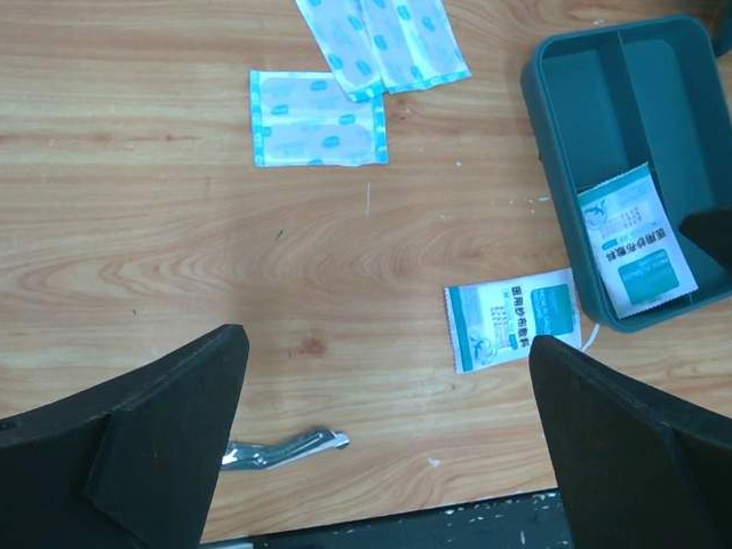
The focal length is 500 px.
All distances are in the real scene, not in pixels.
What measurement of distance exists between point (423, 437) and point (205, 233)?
0.643 feet

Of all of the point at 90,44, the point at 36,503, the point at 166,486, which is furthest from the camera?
the point at 90,44

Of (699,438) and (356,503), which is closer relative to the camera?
(699,438)

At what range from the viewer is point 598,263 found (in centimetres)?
35.9

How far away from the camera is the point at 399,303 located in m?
0.335

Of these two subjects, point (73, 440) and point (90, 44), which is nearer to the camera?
point (73, 440)

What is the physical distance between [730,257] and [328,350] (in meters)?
0.240

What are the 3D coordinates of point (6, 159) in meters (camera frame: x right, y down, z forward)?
(-0.209, -0.067, 0.294)

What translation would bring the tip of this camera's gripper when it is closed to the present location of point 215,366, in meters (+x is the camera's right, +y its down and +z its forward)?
(-0.044, 0.003, -0.024)

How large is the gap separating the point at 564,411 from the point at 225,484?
0.832 feet

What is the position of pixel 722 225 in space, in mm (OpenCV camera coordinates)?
(194, -27, 258)

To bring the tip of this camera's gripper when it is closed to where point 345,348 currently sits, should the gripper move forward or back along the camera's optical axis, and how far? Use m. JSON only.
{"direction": "forward", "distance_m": 0.177}

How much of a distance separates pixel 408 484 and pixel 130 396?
276 millimetres

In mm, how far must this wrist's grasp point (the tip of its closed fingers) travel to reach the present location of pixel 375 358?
184

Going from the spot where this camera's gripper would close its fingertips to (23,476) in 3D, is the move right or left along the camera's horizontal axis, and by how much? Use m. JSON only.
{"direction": "left", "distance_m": 0.048}

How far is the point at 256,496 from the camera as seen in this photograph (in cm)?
31.0

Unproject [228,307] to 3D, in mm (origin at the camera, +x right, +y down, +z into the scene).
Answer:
(-86, 20, 313)

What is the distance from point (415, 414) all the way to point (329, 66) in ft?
0.791

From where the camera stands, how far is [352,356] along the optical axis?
0.327 m

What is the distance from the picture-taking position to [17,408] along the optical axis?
28.8 cm

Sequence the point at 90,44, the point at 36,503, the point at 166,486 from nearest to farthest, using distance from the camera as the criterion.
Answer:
the point at 36,503, the point at 166,486, the point at 90,44

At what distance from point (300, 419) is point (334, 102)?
209 millimetres

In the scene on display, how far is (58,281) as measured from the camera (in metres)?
0.296

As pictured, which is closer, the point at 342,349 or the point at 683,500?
the point at 683,500

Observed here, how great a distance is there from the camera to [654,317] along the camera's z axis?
1.134 ft

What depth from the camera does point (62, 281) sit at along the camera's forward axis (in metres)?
0.296

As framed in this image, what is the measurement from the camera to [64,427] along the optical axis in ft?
0.244
